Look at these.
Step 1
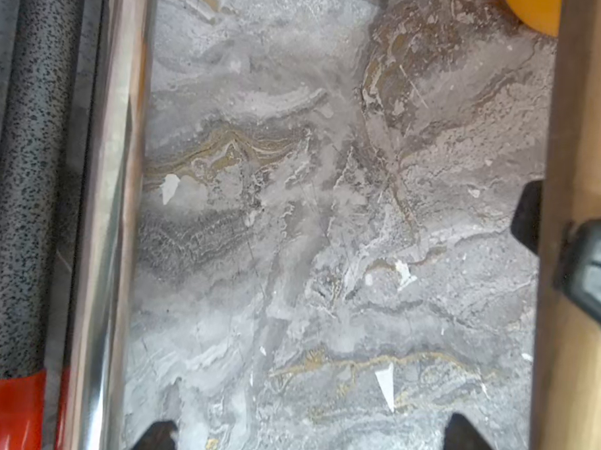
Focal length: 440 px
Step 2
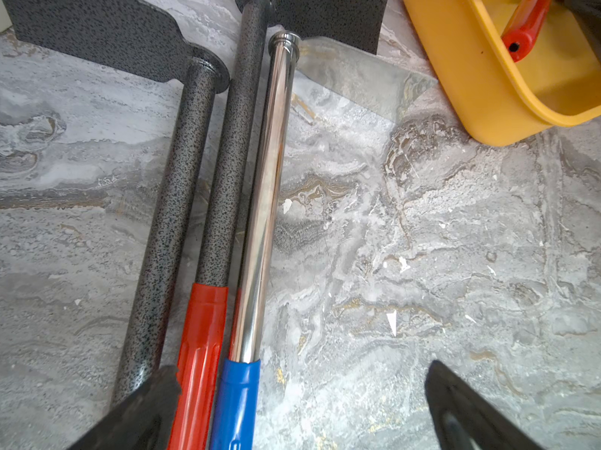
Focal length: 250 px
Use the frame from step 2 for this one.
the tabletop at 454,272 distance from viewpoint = 24 centimeters
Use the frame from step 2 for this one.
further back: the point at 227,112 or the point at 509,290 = The point at 509,290
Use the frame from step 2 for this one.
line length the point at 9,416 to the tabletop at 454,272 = 34 centimeters
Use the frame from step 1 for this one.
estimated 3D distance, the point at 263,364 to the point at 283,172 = 8 centimeters
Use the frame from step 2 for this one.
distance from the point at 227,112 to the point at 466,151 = 25 centimeters
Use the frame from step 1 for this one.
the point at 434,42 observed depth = 23 centimeters
